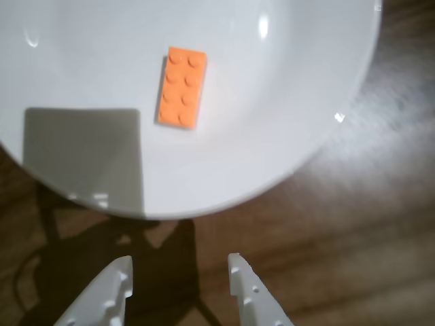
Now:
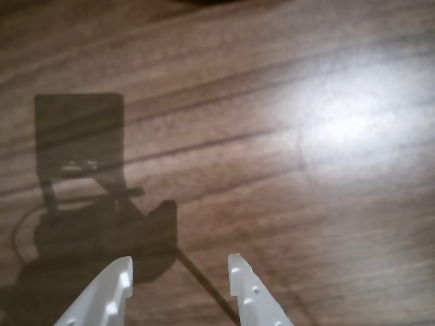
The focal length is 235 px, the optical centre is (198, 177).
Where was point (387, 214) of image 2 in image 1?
out of view
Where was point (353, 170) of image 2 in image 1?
out of view
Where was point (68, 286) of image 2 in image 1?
out of view
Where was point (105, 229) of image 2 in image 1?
out of view
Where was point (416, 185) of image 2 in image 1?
out of view
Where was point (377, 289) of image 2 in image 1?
out of view
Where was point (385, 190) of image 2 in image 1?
out of view
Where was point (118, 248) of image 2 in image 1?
out of view
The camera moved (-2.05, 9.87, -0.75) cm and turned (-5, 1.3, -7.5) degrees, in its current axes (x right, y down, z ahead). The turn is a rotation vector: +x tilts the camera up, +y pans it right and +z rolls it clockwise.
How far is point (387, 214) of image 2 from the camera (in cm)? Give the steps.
Match in image 1: out of view, so can't triangulate
Estimated depth: about 14.6 cm
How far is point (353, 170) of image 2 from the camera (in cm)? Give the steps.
Match in image 1: out of view, so can't triangulate
Estimated depth: about 14.3 cm
